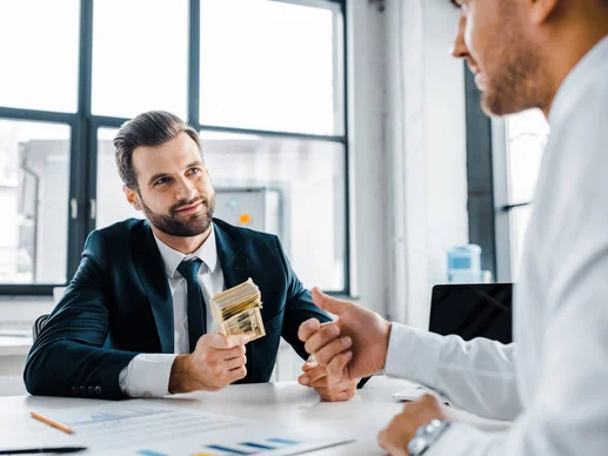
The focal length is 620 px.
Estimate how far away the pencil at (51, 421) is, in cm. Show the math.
Edges: (29, 413), (74, 433)
Real size across the view ≈ 7.6 cm
Apparent size = √((74 - 29)² + (433 - 413)²) = 49 px
Distance from the camera = focal length · real size / apparent size = 620 · 7.6 / 49 = 96.2 cm
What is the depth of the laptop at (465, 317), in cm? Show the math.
Edges: (429, 314), (512, 314)
Real size across the view ≈ 19.9 cm
Apparent size = 512 - 429 = 83 px
Distance from the camera = focal length · real size / apparent size = 620 · 19.9 / 83 = 148.7 cm
